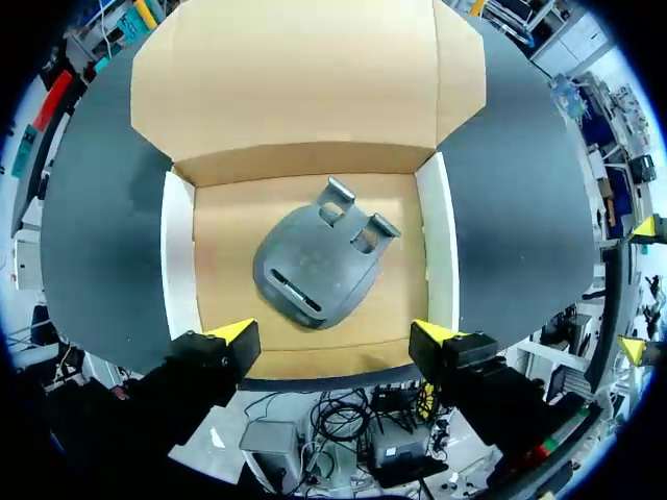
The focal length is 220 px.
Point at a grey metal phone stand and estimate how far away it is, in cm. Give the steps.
Pixel: (313, 266)
Edges: (279, 312), (360, 209)
Apparent span = √((360 − 279)² + (312 − 209)²) = 131 px
Actual span ≈ 8.9 cm
Distance = focal length × actual span / apparent span = 220 × 8.9 / 131 = 14.9 cm
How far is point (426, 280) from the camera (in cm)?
16.0
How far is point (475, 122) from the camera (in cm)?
18.2
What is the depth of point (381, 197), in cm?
16.4
